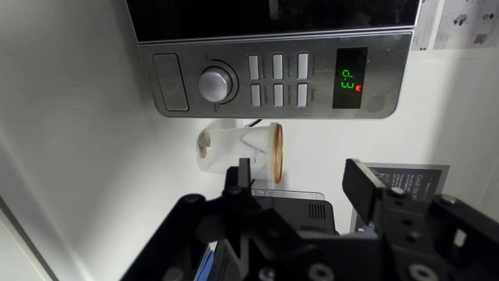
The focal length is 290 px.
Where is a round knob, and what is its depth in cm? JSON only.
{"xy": [215, 84], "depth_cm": 26.6}
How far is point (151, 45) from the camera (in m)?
0.276
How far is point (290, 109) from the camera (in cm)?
27.2
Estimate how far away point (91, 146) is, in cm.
25.2
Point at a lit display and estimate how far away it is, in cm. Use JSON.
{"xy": [349, 78], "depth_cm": 24.4}
